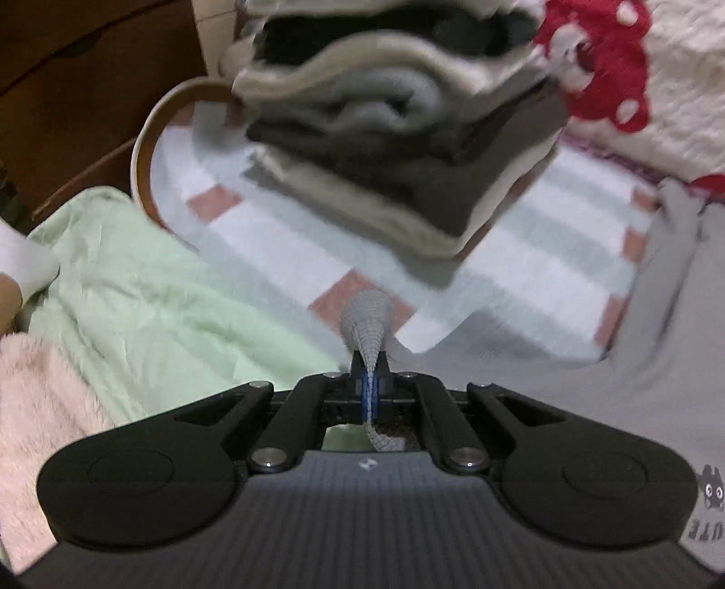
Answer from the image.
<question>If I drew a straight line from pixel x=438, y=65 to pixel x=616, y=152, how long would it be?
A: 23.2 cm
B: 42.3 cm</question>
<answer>B: 42.3 cm</answer>
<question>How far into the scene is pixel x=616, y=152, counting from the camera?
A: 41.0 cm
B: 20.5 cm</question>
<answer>A: 41.0 cm</answer>
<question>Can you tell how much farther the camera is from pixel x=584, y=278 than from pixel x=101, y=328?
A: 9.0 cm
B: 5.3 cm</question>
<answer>B: 5.3 cm</answer>
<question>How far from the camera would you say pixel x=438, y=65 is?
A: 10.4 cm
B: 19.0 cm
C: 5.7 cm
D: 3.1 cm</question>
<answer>B: 19.0 cm</answer>
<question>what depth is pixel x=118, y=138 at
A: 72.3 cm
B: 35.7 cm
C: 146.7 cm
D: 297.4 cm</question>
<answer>B: 35.7 cm</answer>
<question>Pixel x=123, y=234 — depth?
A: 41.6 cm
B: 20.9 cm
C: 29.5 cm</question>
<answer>C: 29.5 cm</answer>
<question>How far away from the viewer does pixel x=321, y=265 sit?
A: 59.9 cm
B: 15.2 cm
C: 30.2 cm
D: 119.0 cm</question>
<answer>C: 30.2 cm</answer>
